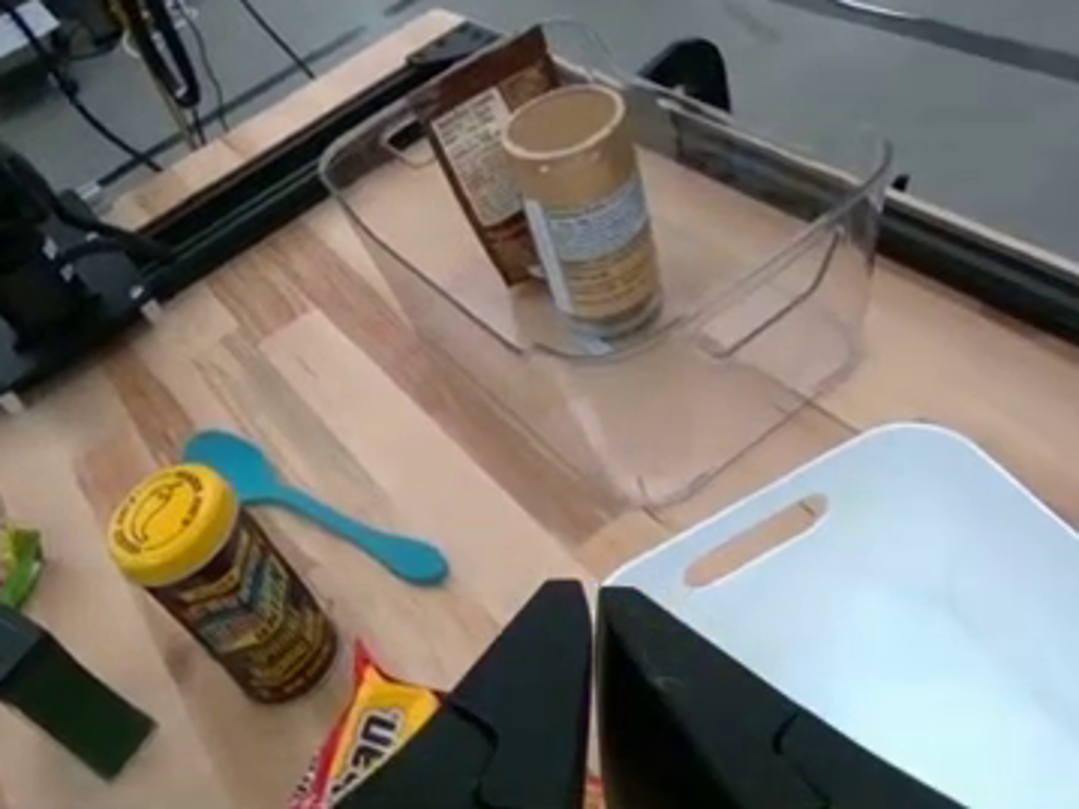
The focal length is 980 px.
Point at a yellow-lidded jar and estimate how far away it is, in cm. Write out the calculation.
Position in the image: (190, 548)
Opposite edges: (188, 623), (268, 542)
Size in pixels = √((268 − 188)² + (623 − 542)²) = 114 px
Real size ≈ 4.3 cm
Distance from the camera = focal length × real size ÷ size in pixels = 980 × 4.3 ÷ 114 = 37.0 cm
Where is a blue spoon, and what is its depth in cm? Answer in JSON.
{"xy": [419, 560], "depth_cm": 45.1}
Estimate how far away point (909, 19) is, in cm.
238.5
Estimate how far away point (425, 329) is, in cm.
55.0
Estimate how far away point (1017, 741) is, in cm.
32.8
